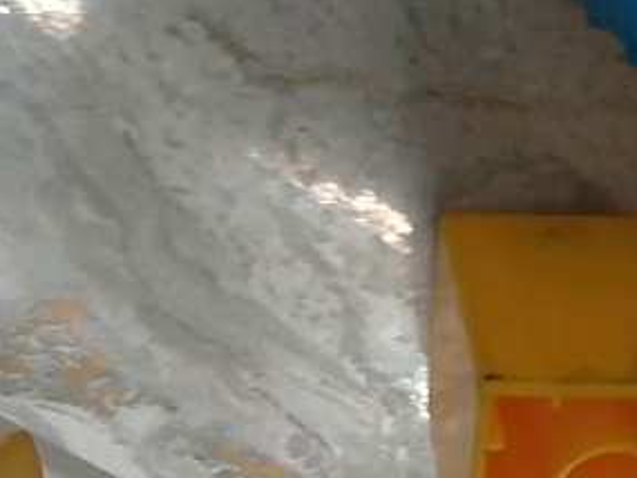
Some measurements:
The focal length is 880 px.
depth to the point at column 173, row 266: 132 mm.
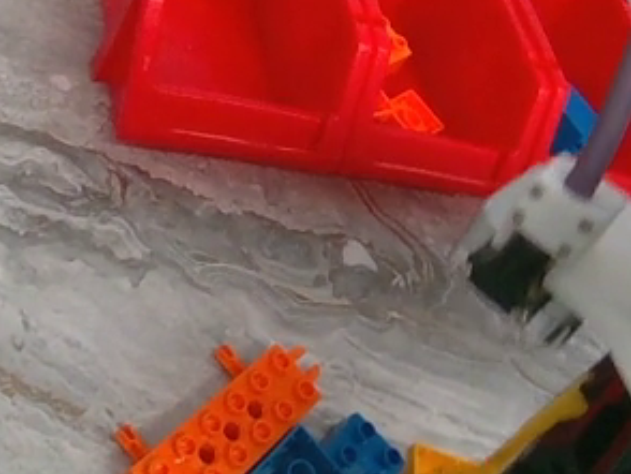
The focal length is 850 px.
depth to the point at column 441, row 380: 445 mm.
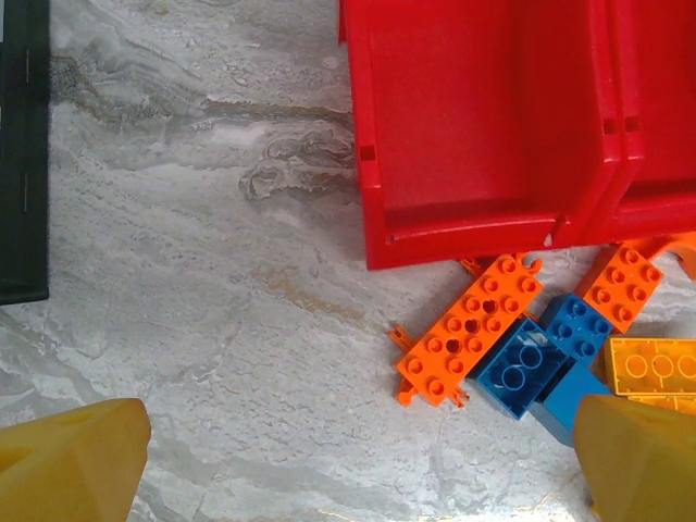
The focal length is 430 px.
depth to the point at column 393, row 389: 249 mm.
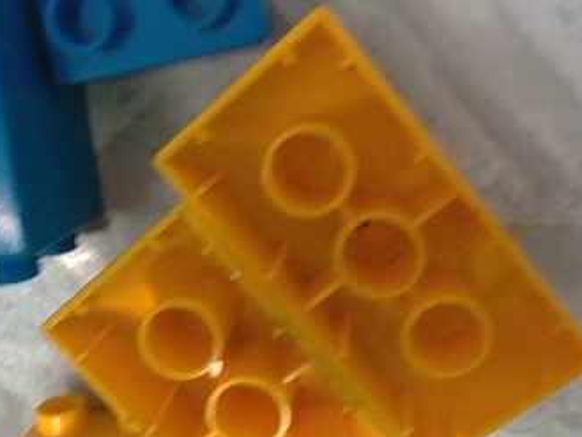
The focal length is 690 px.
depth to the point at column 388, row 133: 99 mm.
